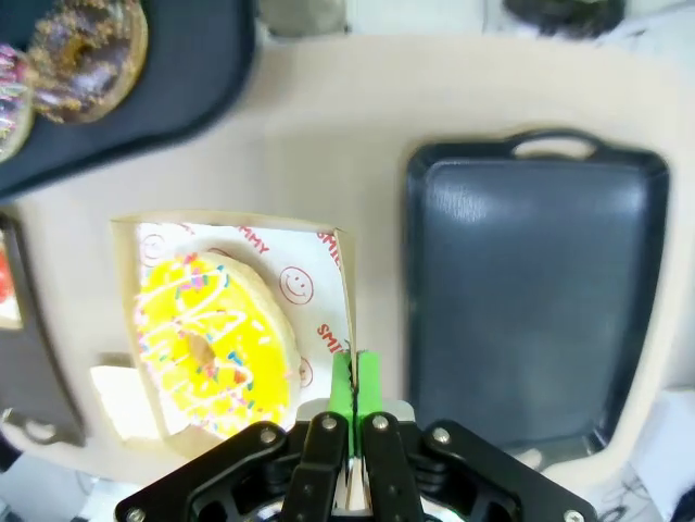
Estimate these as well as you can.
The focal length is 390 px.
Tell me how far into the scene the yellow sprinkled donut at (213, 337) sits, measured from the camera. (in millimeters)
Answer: 164 millimeters
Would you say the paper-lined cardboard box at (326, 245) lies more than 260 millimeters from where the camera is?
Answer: No
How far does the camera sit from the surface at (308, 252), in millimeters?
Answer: 153 millimeters
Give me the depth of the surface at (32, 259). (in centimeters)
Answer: 40.6 centimeters
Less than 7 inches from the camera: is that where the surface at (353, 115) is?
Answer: No
